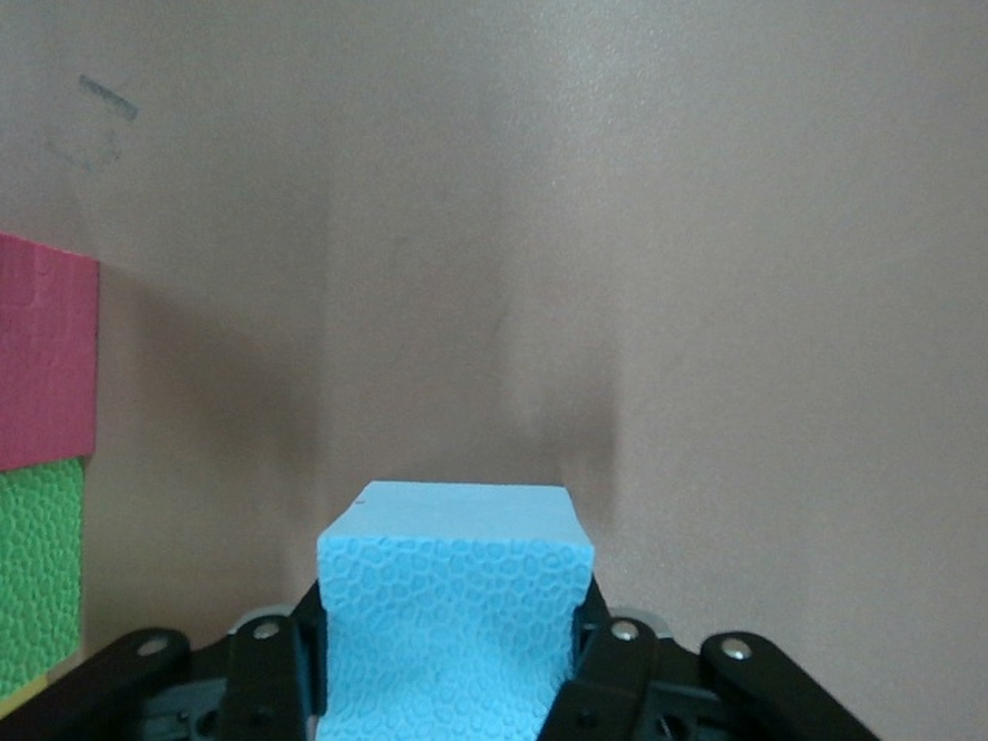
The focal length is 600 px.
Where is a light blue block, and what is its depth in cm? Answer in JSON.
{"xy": [454, 585], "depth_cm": 11.8}
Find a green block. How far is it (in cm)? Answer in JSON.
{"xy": [39, 494], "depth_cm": 16.3}
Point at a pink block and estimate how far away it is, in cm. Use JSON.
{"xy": [50, 286], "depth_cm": 16.1}
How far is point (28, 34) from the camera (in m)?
0.178
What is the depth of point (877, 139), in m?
0.181
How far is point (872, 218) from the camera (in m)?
0.181
